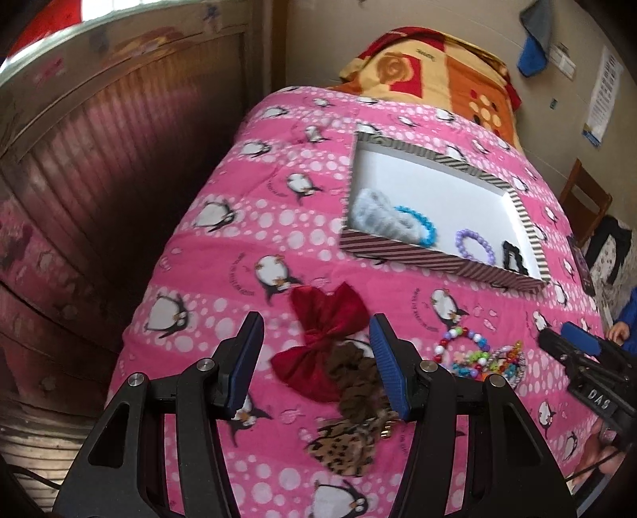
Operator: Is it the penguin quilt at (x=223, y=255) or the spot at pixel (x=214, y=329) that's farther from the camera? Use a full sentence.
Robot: In this photo, of the penguin quilt at (x=223, y=255) and the spot at pixel (x=214, y=329), the more distant one is the penguin quilt at (x=223, y=255).
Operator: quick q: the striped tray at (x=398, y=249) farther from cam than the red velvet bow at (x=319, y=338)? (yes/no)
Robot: yes
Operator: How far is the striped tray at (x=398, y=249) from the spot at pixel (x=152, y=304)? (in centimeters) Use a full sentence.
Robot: In the real scene, the striped tray at (x=398, y=249) and the spot at pixel (x=152, y=304) are separated by 26.3 centimeters, point to point.
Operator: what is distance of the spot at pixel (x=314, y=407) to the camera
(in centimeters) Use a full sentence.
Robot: The distance from the camera to the spot at pixel (x=314, y=407) is 18.0 centimeters.
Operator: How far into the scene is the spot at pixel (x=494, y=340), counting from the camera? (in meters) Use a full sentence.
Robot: The spot at pixel (x=494, y=340) is at a depth of 0.222 meters.
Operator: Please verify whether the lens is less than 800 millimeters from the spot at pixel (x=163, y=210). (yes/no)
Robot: yes
